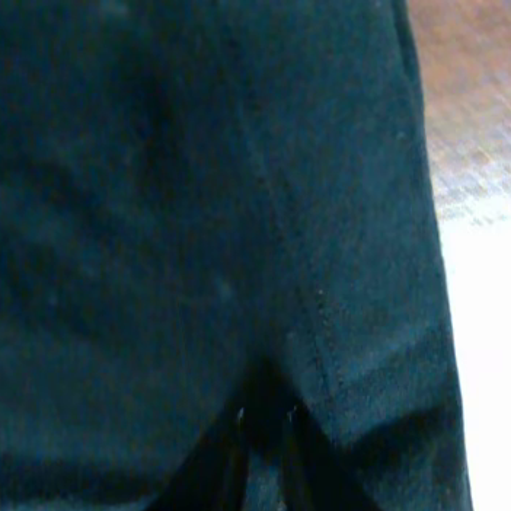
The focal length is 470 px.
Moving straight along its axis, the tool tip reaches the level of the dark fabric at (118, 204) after 1.0 centimetres.
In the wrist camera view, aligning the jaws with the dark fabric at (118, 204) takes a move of 2.6 centimetres to the left and 4.5 centimetres up.
